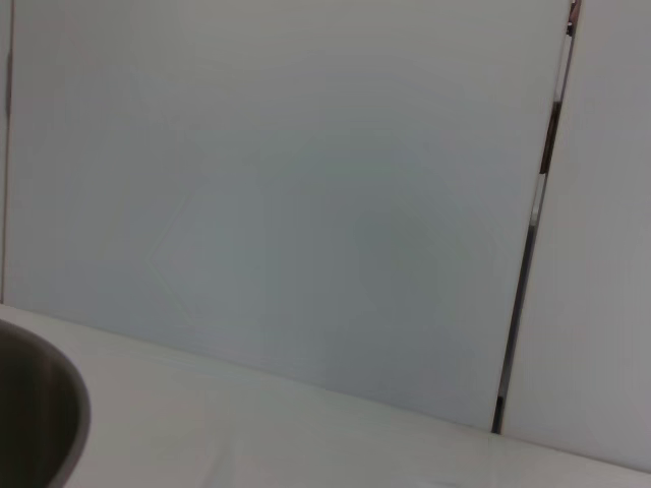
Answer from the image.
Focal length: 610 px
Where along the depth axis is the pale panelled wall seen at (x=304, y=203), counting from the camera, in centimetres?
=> 40.7 centimetres
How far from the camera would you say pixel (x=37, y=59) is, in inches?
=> 18.3 inches
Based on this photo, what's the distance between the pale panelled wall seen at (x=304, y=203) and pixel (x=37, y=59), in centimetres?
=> 23.8 centimetres
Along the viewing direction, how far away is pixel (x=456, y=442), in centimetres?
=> 37.6 centimetres
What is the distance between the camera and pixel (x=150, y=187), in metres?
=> 0.447 metres
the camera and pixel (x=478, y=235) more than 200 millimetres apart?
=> yep
